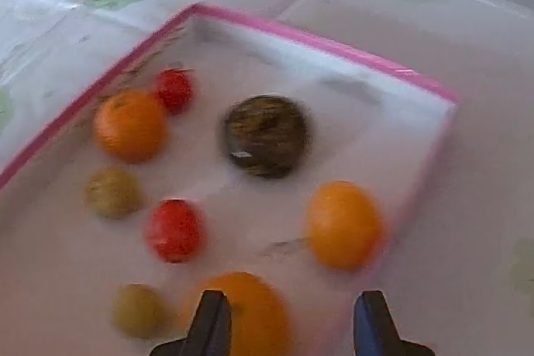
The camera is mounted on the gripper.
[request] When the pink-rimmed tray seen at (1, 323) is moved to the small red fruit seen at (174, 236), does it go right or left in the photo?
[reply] right
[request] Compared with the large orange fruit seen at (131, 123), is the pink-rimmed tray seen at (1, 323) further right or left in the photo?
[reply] left
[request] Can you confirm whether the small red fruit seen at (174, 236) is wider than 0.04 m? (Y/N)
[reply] N
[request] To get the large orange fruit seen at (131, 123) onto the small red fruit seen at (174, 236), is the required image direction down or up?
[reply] down
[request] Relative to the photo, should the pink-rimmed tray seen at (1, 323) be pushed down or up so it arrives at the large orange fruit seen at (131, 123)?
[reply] up
